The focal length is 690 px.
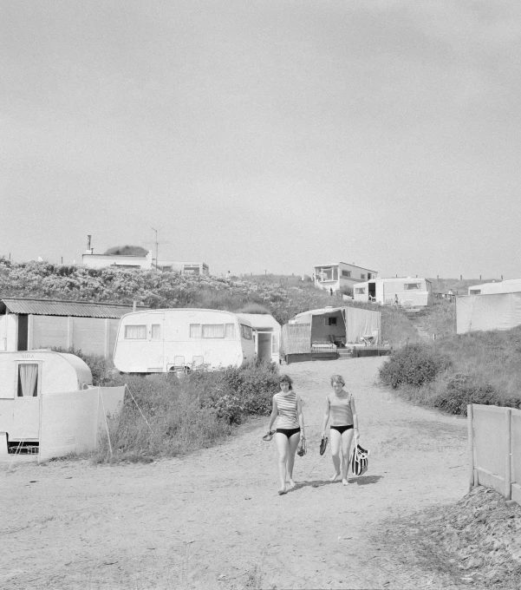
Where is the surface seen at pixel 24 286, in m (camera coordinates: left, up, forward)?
(12.73, 0.44, 37.41)

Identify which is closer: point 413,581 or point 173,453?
point 413,581

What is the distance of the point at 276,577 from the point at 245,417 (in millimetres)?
11016

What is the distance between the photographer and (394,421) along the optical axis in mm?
15578

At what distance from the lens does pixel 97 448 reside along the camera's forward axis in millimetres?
13031

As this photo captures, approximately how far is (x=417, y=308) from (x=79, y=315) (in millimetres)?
28721

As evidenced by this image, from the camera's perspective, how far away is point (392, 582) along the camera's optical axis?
5285mm

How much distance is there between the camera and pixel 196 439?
14.2 m

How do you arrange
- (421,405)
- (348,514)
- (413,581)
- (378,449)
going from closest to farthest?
(413,581) < (348,514) < (378,449) < (421,405)

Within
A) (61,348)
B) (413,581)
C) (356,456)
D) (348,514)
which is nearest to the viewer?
(413,581)

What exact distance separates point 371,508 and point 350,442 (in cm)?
148

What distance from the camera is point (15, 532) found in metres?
7.80

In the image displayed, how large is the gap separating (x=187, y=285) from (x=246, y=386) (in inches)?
1062

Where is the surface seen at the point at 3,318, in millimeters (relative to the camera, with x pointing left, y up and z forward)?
(9507, -880, 25594)

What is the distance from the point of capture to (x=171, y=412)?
14.9m

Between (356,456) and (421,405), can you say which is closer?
(356,456)

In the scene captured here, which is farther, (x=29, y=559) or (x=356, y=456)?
(x=356, y=456)

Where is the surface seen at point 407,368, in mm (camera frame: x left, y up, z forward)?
(-4130, -2053, 19422)

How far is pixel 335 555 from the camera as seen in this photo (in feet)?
19.4

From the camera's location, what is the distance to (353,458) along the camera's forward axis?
9352 millimetres

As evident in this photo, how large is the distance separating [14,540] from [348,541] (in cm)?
366

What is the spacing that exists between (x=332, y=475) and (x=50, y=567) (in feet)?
17.8

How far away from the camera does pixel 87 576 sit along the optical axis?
5.94 meters
